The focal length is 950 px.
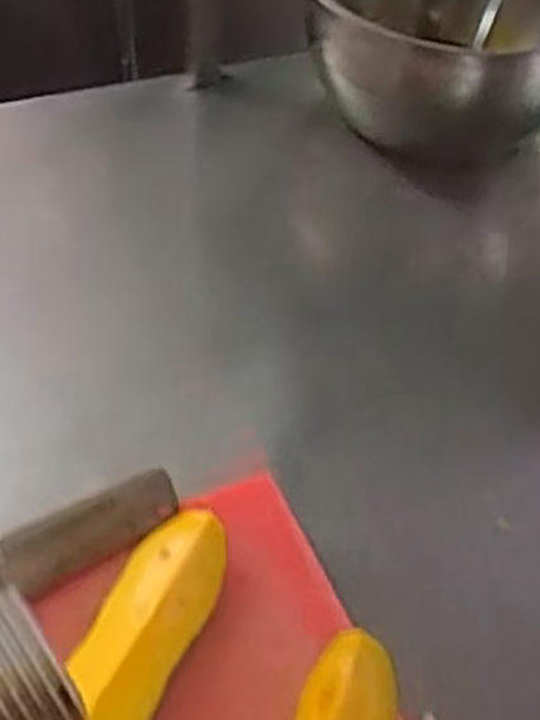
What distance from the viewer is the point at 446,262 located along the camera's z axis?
2.936 feet

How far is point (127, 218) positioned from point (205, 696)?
0.517m

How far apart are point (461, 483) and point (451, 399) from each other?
7.9cm

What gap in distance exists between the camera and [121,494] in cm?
64.2

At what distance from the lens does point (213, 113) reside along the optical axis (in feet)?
3.520

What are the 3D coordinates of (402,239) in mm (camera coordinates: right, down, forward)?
(127, -116, 915)

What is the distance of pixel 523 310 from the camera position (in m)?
0.824

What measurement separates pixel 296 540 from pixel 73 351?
11.13 inches

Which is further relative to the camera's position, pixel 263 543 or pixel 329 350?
pixel 329 350

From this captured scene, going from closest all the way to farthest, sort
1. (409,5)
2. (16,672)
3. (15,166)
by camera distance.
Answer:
(16,672), (15,166), (409,5)

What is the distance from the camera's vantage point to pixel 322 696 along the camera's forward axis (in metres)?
0.536

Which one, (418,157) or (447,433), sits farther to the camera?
(418,157)

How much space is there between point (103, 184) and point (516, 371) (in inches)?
17.80

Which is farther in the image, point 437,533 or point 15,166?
point 15,166

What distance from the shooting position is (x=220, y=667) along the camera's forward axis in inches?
22.46

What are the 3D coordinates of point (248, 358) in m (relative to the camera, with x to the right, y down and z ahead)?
(-0.018, -0.002, 0.804)

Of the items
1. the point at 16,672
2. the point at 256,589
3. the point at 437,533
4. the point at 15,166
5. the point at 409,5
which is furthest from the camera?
the point at 409,5

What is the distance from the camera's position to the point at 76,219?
93.1cm

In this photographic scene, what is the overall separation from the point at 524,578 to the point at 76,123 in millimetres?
657

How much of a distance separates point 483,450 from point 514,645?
14.6 centimetres

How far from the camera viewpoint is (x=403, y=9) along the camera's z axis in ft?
3.731

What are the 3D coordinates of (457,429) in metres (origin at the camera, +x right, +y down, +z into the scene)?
(0.143, 0.053, 0.737)

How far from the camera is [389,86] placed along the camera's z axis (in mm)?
926
